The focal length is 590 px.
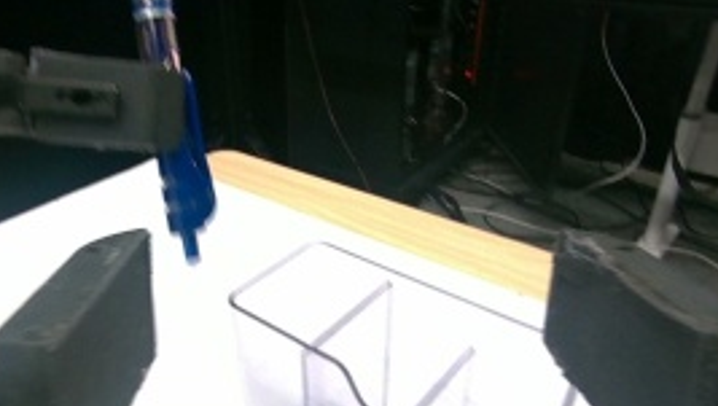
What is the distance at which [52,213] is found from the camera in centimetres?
50.1

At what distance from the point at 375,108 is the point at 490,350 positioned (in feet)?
4.707

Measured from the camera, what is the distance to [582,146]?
185.6 cm

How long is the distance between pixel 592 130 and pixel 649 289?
1.873 metres

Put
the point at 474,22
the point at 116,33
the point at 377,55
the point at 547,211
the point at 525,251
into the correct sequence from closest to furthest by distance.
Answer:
the point at 525,251 < the point at 116,33 < the point at 377,55 < the point at 547,211 < the point at 474,22

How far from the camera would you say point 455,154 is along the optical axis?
2009 mm

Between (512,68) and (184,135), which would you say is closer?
(184,135)

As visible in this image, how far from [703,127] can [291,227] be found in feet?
4.378

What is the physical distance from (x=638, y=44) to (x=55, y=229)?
1.621 m

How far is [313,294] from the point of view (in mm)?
273

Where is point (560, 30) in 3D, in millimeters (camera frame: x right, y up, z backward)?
(511, 439, -1577)

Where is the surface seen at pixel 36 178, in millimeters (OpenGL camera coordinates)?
(-581, 45, -999)

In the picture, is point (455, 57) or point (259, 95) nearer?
point (259, 95)

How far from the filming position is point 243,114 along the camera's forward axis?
5.116 ft

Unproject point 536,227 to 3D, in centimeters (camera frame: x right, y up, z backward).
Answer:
(51.0, -7.2, -176.0)

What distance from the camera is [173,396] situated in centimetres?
31.8

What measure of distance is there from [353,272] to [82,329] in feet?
0.673

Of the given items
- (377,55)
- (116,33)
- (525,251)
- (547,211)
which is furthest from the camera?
(547,211)

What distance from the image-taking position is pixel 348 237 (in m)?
0.477

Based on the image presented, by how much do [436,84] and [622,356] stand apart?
1.957 meters

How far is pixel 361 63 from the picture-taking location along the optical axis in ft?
5.195

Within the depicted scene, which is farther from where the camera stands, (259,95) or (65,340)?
(259,95)

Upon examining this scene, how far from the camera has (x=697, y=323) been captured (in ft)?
0.232
